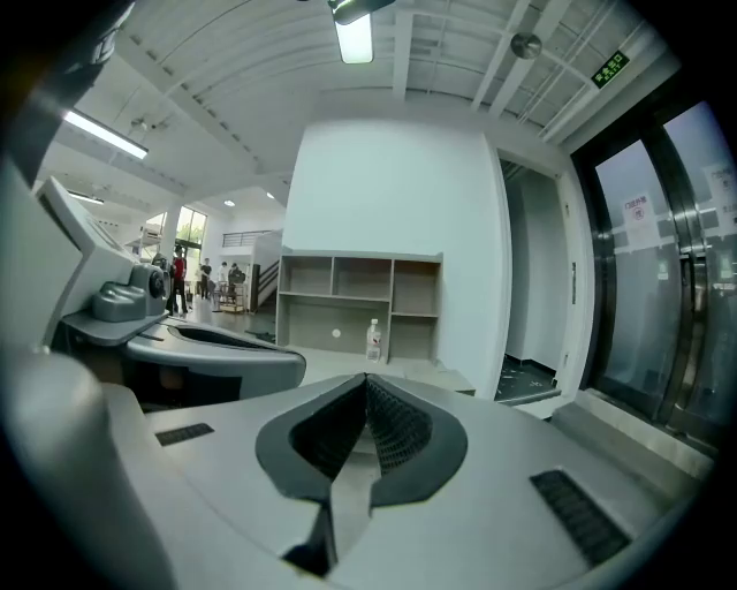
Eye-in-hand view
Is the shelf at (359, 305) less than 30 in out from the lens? No
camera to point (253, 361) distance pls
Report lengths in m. It's roughly 0.084 m from the lens.
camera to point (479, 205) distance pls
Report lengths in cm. Looks like 95.9 cm.
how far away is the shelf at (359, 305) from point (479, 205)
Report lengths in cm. That's roughly 102.0 cm.
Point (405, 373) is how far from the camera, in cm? Point (405, 373) sits about 65.6 cm away.
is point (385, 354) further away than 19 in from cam Yes
